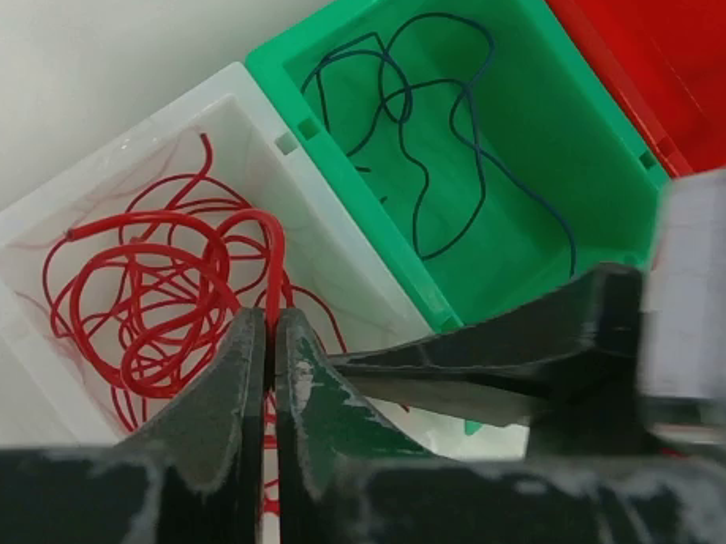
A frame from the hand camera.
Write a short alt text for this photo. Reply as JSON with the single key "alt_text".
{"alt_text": "A gripper's dark jaws holding a red cable above a white bin of tangled red cables, beside a green bin of dark cables"}
More than 600 mm between the camera and the green bin located at x=549, y=154?
no
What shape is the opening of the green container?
The opening of the green container is rectangular.
Point x=712, y=438 nearer to the lens than the white bin located at x=15, y=249?
yes
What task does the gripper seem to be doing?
It seems to be sorting cables into bins by colour.
